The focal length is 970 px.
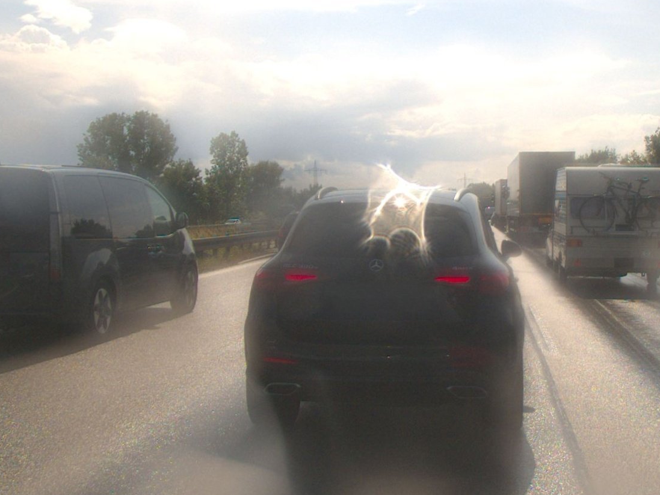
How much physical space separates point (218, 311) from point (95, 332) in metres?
3.88

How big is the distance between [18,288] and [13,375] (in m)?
0.95

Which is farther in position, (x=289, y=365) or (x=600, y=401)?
(x=600, y=401)

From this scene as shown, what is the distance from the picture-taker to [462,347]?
581cm

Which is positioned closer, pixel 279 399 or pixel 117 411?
pixel 279 399

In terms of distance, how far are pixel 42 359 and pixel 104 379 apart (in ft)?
5.08

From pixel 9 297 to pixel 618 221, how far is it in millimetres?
12204

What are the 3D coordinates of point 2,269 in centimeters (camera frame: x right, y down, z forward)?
(-332, 21, 1036)

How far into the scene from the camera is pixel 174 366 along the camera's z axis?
948 cm

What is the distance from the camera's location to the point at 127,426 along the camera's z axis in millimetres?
7157

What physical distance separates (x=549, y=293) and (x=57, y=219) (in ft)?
33.8

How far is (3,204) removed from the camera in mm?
10428

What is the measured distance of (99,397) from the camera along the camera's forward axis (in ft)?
26.7

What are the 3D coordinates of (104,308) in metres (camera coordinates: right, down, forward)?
(-2.59, 0.67, 11.66)

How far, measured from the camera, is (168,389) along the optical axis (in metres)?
8.38

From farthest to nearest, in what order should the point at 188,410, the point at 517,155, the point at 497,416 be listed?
the point at 517,155 → the point at 188,410 → the point at 497,416

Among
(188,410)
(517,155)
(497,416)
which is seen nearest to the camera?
(497,416)

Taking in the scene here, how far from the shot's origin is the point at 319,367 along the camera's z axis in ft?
19.2

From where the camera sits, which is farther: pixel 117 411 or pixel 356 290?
pixel 117 411

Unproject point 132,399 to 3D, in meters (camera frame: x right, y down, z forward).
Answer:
(-1.58, 1.16, 8.09)

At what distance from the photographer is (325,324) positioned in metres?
5.96

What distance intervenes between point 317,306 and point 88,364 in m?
4.63

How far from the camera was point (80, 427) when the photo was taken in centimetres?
706
